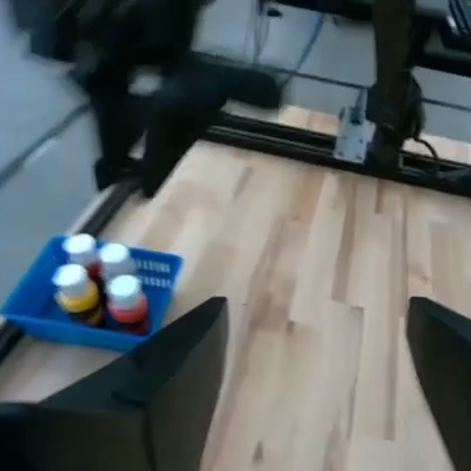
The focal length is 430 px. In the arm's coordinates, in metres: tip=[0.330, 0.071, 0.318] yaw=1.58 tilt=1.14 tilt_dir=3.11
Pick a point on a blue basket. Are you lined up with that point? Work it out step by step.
Blue basket: pixel (30, 309)
Spot straight below the gripper: below the picture
Gap right in the picture: about -0.252 m
Gap up in the picture: about 0.199 m
Picture right, in the arm's axes = (cos(yaw), sin(yaw)) = (cos(1.58), sin(1.58)) = (-0.009, 1.000)
Picture up, in the arm's axes = (-sin(yaw), cos(yaw)) = (-1.000, -0.009)
Move = gap right * picture right + gap up * picture up = -0.252 * (-0.009, 1.000) + 0.199 * (-1.000, -0.009) = (-0.197, -0.254) m
Goal = tip + move = (0.330, 0.071) + (-0.197, -0.254) = (0.133, -0.183) m
Distance to move = sqrt((-0.197)^2 + (-0.254)^2) = 0.321 m
Lined up (within 0.02 m)? 0.321 >= 0.02, so no
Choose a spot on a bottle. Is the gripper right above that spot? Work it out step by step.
Bottle: pixel (79, 296)
Spot straight below the gripper: below the picture
Gap right in the picture: about -0.182 m
Gap up in the picture: about 0.182 m
Picture right, in the arm's axes = (cos(yaw), sin(yaw)) = (cos(1.58), sin(1.58)) = (-0.009, 1.000)
Picture up, in the arm's axes = (-sin(yaw), cos(yaw)) = (-1.000, -0.009)
Move = gap right * picture right + gap up * picture up = -0.182 * (-0.009, 1.000) + 0.182 * (-1.000, -0.009) = (-0.180, -0.184) m
Goal = tip + move = (0.330, 0.071) + (-0.180, -0.184) = (0.150, -0.113) m
Distance to move = sqrt((-0.180)^2 + (-0.184)^2) = 0.257 m
Lined up (within 0.02 m)? 0.257 >= 0.02, so no
